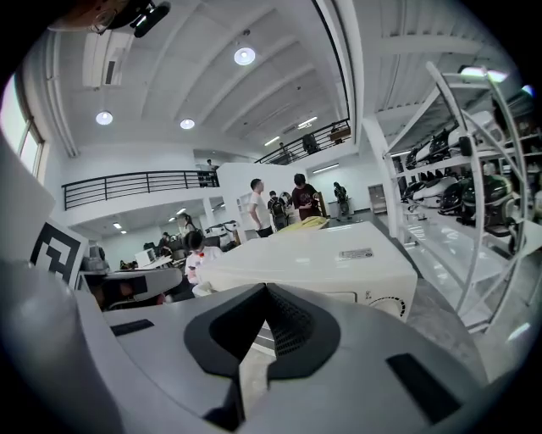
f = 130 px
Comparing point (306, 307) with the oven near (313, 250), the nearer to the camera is point (306, 307).
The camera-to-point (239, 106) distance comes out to 4.28 metres.
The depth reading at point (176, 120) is 3.75 metres.
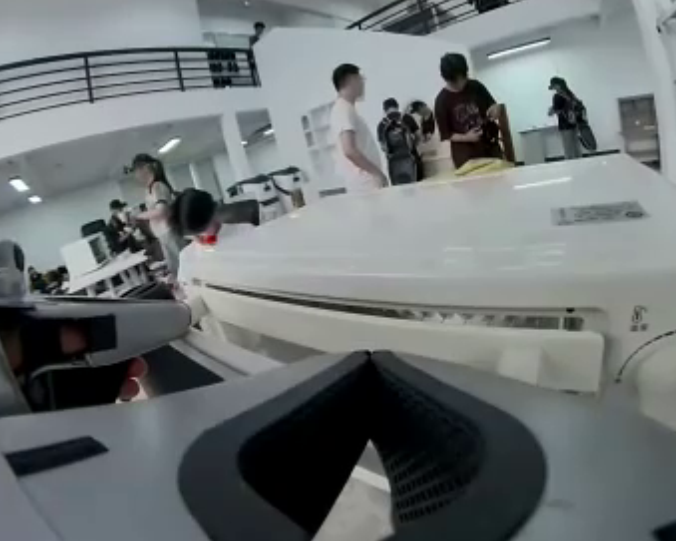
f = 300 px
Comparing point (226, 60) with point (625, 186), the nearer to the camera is point (625, 186).
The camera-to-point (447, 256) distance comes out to 0.15 metres.
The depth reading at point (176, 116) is 3.91 metres.
